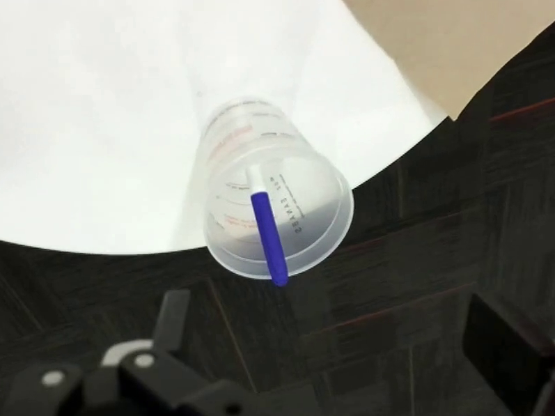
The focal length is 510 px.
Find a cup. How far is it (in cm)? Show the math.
Location: (237, 202)
Opposite edges: (202, 137), (321, 261)
Apparent size = √((321 − 202)² + (261 − 137)²) = 172 px
True size ≈ 11.8 cm
Depth = focal length × true size ÷ apparent size = 510 × 11.8 ÷ 172 = 35.0 cm
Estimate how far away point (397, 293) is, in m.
1.670
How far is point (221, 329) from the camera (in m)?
1.634
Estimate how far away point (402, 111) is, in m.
0.404
